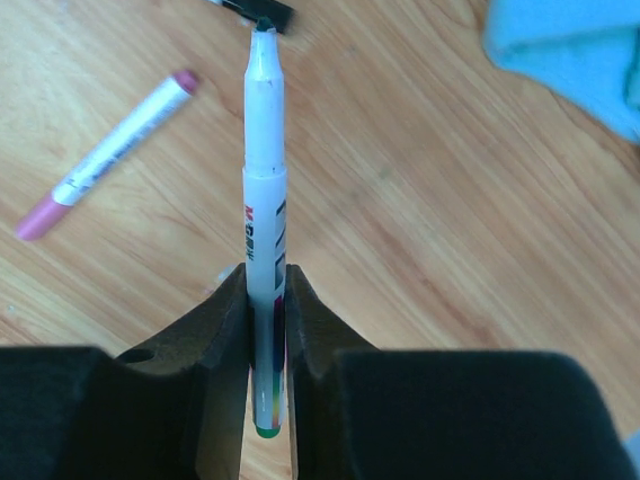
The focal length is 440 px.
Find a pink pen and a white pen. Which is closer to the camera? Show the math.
Pink pen: at (176, 89), depth: about 20.7 cm
White pen: at (264, 170), depth: about 9.3 cm
Depths: 9.3 < 20.7
Answer: white pen
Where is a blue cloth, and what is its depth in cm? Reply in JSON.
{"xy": [569, 12], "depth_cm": 19.0}
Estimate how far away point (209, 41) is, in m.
0.210
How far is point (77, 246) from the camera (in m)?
0.239
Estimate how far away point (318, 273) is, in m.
0.253
